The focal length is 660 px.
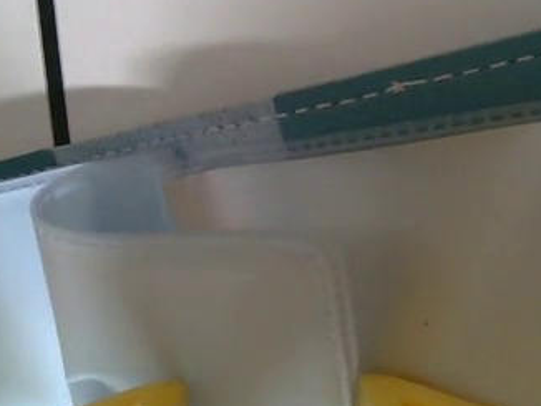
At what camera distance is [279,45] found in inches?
3.51

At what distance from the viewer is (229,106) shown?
3.73 inches

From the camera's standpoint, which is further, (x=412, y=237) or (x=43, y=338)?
(x=43, y=338)

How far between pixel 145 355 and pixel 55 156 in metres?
0.04

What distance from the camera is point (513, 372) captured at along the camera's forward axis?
0.09 meters

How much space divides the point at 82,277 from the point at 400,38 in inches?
2.24

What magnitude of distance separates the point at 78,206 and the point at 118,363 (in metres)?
0.03

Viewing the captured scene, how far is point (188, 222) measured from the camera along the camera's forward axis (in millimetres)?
98

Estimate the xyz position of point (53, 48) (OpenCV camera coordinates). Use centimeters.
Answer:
(-3.6, -2.5, 10.5)

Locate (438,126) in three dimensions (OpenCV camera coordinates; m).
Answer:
(0.021, -0.010, 0.083)

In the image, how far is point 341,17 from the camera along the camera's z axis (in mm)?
85

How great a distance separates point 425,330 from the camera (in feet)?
0.30

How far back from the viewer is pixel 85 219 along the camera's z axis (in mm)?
97

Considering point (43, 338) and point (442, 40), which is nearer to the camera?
point (442, 40)

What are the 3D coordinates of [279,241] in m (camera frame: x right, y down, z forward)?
(0.001, 0.005, 0.089)

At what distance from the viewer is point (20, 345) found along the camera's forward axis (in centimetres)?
11.4

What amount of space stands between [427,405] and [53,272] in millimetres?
57

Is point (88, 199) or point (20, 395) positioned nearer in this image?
point (88, 199)

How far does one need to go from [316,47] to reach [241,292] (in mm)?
35

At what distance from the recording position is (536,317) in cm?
8.5
